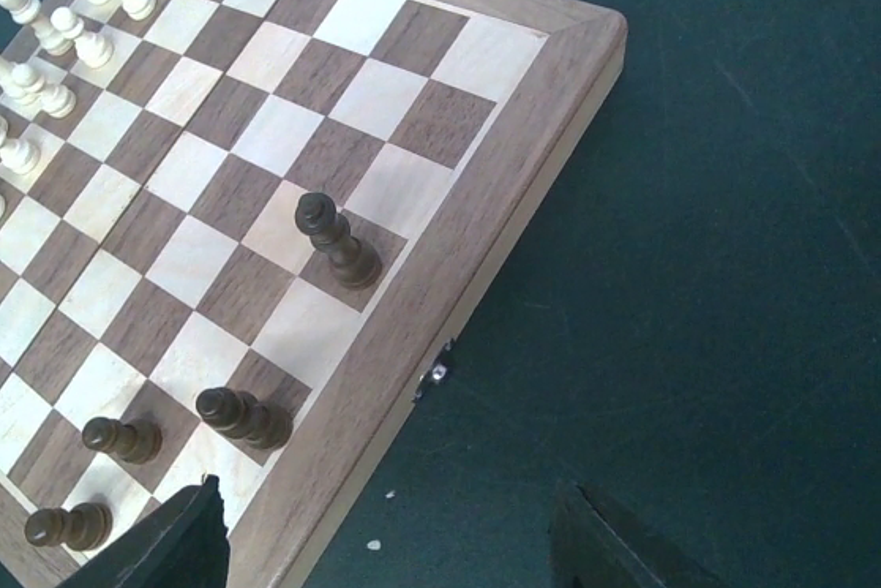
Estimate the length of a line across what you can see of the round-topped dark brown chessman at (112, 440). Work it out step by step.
Real size ≈ 2.8 cm
Opposite edges: (82, 438), (161, 444)
Size in pixels = √((161 - 82)² + (444 - 438)²) = 79 px
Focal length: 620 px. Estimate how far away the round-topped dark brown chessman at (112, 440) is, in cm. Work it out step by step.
Distance from the camera = focal length × real size / size in pixels = 620 × 2.8 / 79 = 22.0 cm
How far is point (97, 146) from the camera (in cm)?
27.9
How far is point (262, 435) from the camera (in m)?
0.192
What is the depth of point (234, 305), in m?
0.229
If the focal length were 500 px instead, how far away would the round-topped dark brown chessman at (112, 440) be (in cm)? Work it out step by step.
Distance from the camera = focal length × real size / size in pixels = 500 × 2.8 / 79 = 17.7 cm
